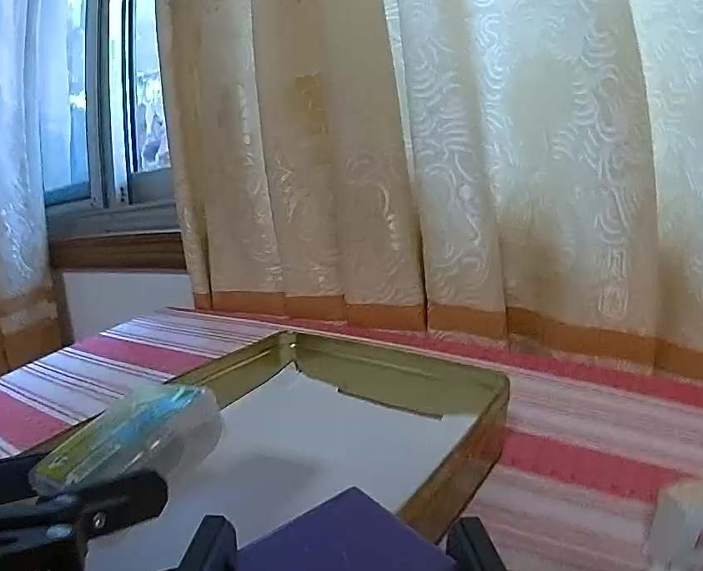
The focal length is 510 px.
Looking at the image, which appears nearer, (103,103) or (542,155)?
(542,155)

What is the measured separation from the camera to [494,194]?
498mm

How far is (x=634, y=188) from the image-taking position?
41.0 cm

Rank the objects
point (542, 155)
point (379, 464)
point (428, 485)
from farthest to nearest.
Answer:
point (542, 155) → point (379, 464) → point (428, 485)

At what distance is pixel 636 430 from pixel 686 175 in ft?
0.80

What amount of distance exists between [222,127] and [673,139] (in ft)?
1.61

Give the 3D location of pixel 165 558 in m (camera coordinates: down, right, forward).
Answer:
(0.133, -0.094, 0.217)

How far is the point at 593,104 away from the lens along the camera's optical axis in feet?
1.33

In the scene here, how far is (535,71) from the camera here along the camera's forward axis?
0.45m

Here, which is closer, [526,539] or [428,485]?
[428,485]

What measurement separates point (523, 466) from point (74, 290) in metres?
0.92

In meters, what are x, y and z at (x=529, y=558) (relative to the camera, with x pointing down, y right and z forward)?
(0.133, 0.092, 0.220)

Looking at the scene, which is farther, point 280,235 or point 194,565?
point 280,235

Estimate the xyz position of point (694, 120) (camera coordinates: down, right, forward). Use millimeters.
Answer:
(-170, 309, 379)

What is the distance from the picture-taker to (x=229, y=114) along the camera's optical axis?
58.2cm

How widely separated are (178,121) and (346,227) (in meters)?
0.28

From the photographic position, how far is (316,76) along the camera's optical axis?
0.54 m

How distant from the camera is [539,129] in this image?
465 millimetres

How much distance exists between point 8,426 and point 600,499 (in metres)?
0.47

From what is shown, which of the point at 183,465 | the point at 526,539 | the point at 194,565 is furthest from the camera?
the point at 526,539

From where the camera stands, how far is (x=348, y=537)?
0.333 feet

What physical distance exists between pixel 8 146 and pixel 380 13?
2.373 ft

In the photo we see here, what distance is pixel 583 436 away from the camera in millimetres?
340
